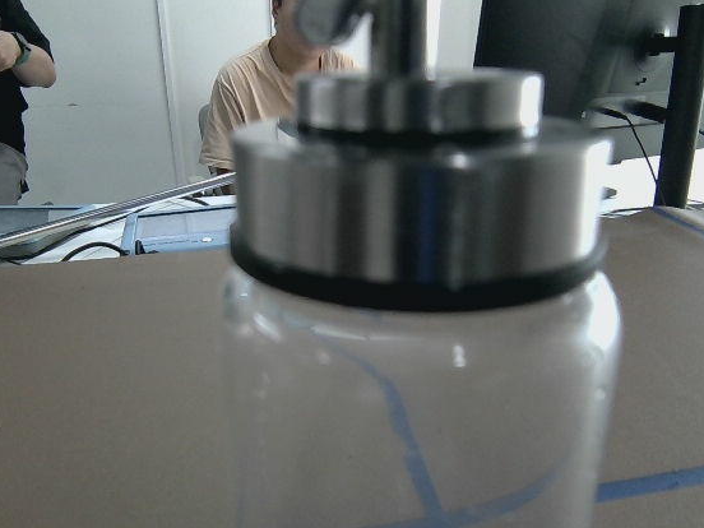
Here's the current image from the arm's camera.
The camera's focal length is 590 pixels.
Give me the range from the camera to pixel (240, 119). -> 67.7 inches.
Give me the range from the camera to pixel (489, 38). -> 27.2 inches.
Give me the range from the camera to pixel (236, 397). -> 13.2 inches.
Give me the range from the camera to pixel (328, 440). -> 10.8 inches.
Give me the range from the camera to pixel (223, 269). -> 21.7 inches.
Give me the range from the camera to pixel (162, 35). -> 88.3 inches.
Guess how far pixel (540, 73) is from the lens. -> 28.9 inches.
What is the true 3D distance from pixel (223, 269) to pixel (328, 440)? -> 12.1 inches.
